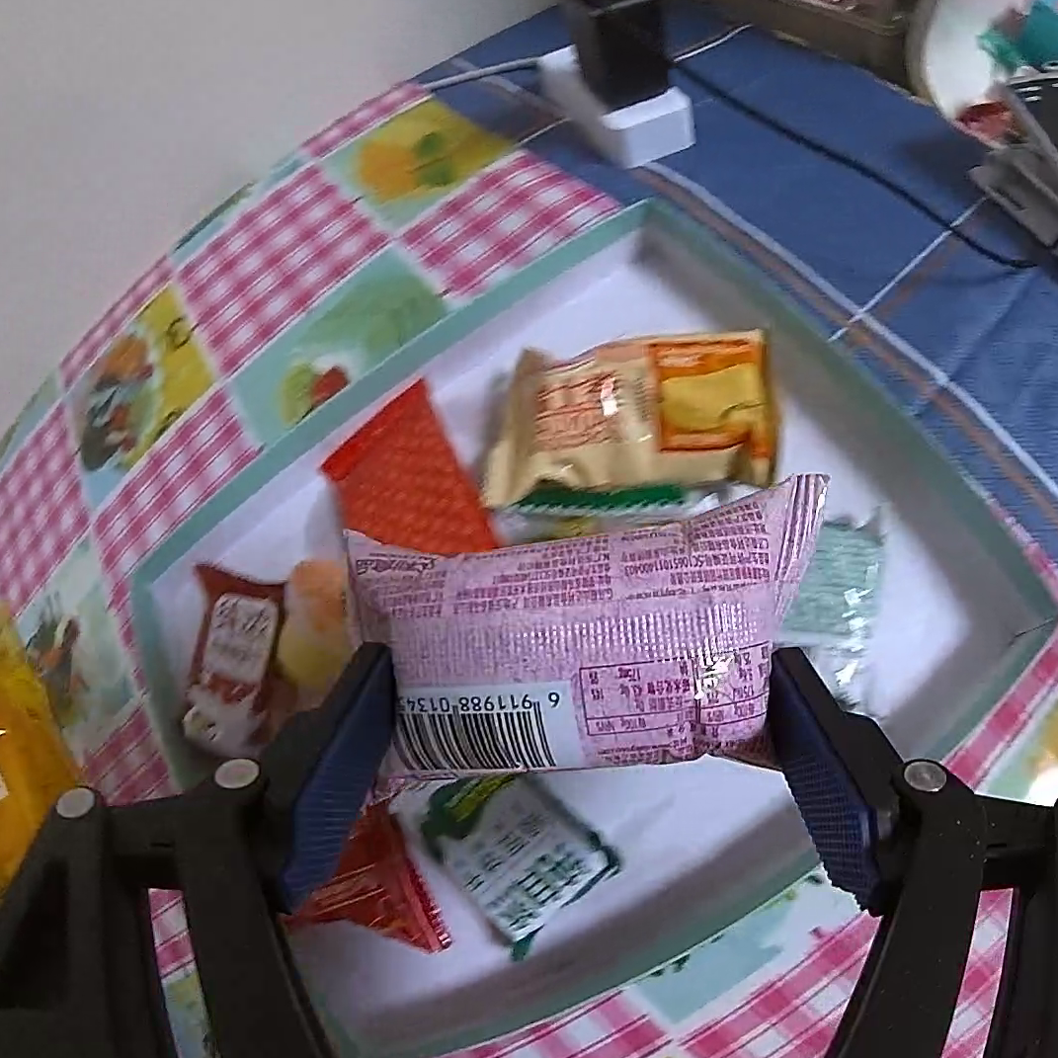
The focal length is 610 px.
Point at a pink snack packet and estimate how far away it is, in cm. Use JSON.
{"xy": [584, 644], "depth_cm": 9.8}
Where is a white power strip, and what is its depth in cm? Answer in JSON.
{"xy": [636, 119], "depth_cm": 27.0}
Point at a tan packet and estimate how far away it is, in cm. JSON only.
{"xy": [642, 416], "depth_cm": 18.9}
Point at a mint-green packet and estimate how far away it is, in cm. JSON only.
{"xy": [836, 593], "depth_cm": 16.0}
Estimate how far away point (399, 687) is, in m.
0.102
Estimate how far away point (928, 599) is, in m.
0.178
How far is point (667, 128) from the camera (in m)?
0.277
